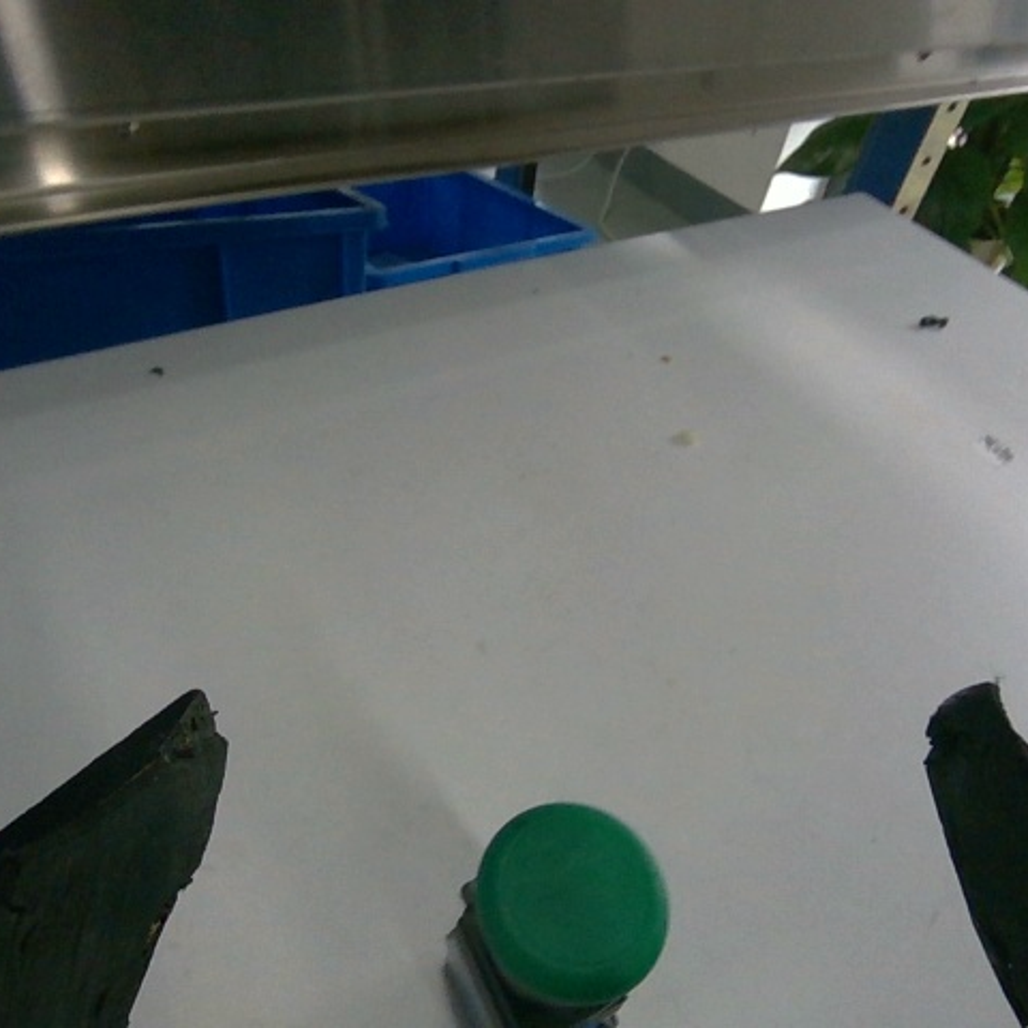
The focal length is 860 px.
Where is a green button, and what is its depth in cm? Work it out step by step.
Position in the image: (566, 911)
Edges: (498, 836), (642, 980)
Apparent span = sqrt((642 - 498)**2 + (980 - 836)**2) = 204 px
Physical span ~ 3.6 cm
Distance from the camera = focal length * physical span / apparent span = 860 * 3.6 / 204 = 15.2 cm
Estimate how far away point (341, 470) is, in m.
0.344
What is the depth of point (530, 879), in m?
0.163
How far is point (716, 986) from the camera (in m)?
0.226
